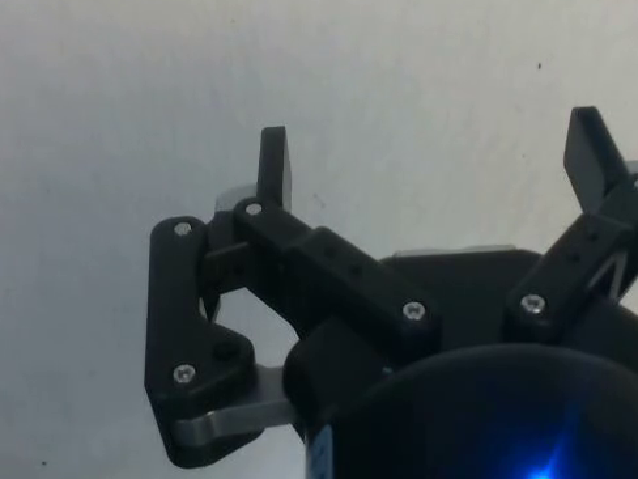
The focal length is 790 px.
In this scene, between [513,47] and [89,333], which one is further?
[89,333]

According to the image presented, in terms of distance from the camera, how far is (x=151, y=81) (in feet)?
1.394

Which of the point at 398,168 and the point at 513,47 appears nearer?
the point at 513,47

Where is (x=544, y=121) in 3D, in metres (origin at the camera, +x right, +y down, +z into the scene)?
(0.126, -0.066, 0.443)

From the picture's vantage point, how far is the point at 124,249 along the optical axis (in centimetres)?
47.5

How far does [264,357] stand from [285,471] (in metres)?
0.104

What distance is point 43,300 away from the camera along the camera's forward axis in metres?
0.492

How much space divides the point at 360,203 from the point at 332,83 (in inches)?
2.94

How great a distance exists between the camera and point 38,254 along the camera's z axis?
1.561 ft

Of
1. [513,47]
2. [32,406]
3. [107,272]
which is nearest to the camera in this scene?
[513,47]

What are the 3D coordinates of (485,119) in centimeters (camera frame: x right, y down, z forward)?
(9.3, -6.6, 44.1)

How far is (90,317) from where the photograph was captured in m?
0.499

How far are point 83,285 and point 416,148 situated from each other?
217mm

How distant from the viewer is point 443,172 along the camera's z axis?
0.457m

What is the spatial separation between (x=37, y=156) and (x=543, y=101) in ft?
0.919

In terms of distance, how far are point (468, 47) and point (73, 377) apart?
322mm

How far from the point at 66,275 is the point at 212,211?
100 millimetres

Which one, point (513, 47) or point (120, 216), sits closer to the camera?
point (513, 47)

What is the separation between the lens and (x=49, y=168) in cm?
44.8

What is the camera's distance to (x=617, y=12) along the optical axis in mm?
414

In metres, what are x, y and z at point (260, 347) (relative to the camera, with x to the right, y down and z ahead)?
(-0.038, 0.070, 0.514)

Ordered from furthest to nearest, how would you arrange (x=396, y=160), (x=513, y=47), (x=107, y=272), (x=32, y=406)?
1. (x=32, y=406)
2. (x=107, y=272)
3. (x=396, y=160)
4. (x=513, y=47)

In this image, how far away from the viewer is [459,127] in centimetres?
44.3
